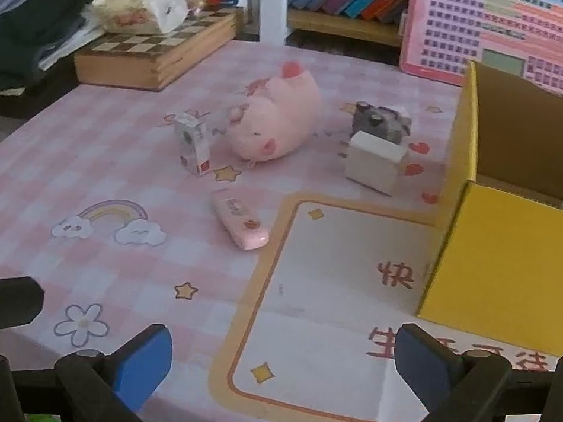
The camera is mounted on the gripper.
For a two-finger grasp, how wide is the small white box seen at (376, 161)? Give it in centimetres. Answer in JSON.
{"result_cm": 5.1}

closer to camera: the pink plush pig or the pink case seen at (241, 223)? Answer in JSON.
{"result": "pink case"}

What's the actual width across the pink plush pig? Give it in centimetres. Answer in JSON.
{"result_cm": 10.3}

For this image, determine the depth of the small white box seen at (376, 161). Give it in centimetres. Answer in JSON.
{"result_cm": 38.8}

